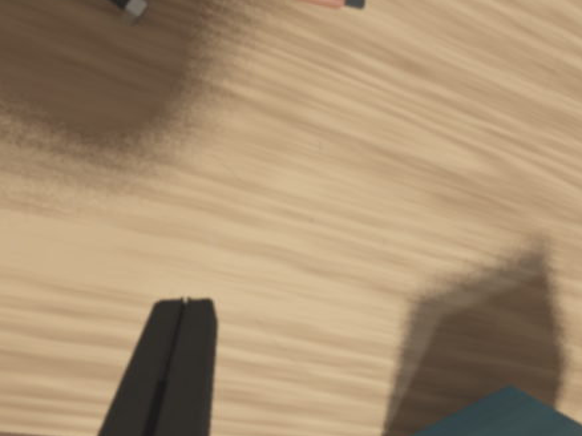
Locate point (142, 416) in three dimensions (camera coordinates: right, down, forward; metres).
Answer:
(-0.023, 0.031, 0.079)

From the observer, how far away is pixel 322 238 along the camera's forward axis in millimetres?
198

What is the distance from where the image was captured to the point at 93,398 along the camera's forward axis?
0.18 m

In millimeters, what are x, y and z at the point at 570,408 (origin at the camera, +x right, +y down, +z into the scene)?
(140, 95, 249)

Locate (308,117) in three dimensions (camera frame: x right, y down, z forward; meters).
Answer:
(0.007, -0.039, 0.192)

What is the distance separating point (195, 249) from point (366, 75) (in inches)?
3.73

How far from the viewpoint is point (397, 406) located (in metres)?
0.22

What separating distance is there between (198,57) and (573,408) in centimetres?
24.2

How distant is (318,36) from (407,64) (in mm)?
40

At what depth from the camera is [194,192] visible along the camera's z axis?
18.1cm

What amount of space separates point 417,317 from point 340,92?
100mm

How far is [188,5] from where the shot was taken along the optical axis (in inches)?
6.87

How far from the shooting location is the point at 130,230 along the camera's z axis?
0.18 m

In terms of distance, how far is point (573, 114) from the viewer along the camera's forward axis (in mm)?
233

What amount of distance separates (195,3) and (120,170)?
64 millimetres

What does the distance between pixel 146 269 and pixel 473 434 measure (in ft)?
0.49

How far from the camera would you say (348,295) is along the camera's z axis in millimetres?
204

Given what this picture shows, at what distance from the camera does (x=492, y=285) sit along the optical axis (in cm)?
22.7
